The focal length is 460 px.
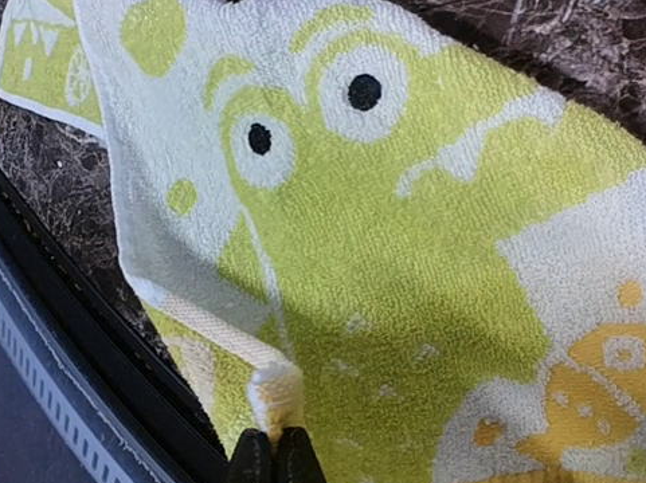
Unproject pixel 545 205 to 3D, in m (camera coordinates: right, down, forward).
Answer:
(0.050, -0.007, 0.094)

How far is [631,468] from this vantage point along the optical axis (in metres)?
0.09

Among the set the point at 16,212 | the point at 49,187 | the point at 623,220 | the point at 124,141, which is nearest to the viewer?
the point at 623,220

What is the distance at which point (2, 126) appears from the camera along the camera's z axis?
10.36 inches

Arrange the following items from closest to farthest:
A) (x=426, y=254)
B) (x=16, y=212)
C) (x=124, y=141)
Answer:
(x=426, y=254) → (x=124, y=141) → (x=16, y=212)

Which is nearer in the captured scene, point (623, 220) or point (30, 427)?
point (623, 220)

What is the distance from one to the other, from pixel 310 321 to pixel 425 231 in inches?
1.69

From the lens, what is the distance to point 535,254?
0.10 m

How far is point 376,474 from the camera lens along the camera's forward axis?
0.416 feet

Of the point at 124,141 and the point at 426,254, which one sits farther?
the point at 124,141

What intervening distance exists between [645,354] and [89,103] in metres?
0.24

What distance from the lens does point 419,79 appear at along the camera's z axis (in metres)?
0.10

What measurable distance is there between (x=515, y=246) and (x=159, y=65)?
0.12 meters

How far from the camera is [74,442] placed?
24.4 cm

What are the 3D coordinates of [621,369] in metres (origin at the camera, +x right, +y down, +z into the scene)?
(0.069, 0.030, 0.089)

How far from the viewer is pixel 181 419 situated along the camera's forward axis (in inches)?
7.55

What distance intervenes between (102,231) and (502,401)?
18.7 centimetres

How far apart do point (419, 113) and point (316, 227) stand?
43 mm

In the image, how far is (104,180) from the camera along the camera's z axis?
20.1 cm

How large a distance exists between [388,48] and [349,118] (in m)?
0.02

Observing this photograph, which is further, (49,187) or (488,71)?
(49,187)

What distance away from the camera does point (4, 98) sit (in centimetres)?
25.4

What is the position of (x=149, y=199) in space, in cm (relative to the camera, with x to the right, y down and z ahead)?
(-6.1, -1.5, 15.5)
